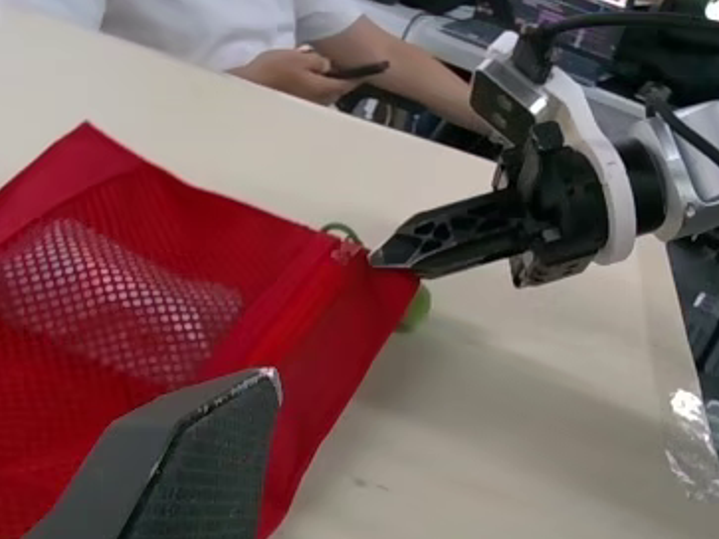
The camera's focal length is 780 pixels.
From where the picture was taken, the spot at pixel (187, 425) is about 7.9 cm away.
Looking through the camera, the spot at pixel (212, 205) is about 35.5 cm away.
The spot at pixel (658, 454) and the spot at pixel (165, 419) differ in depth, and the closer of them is the spot at pixel (165, 419).
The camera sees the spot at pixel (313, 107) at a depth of 70.0 cm.
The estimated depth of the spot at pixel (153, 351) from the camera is 28.6 cm.
